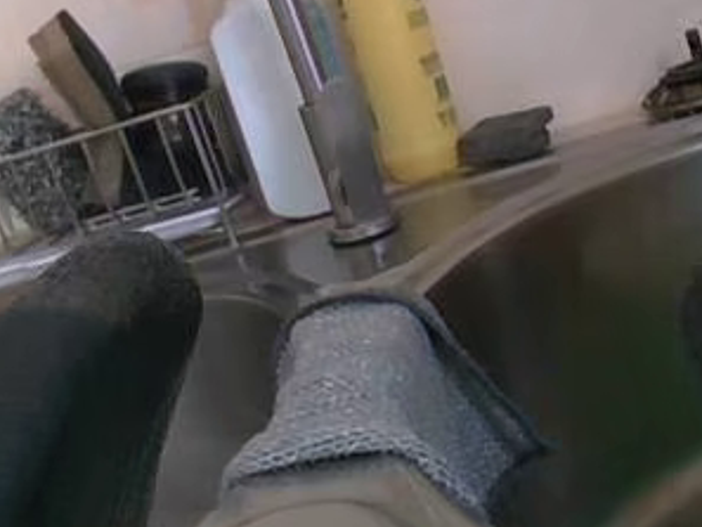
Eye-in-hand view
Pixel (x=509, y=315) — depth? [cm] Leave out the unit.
43.3
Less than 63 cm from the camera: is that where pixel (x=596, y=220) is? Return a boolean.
True
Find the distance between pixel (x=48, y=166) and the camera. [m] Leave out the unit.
0.547
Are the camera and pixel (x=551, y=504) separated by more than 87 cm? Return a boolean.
False
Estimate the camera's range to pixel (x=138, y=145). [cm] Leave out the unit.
54.0
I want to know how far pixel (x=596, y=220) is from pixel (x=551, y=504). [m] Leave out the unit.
0.136
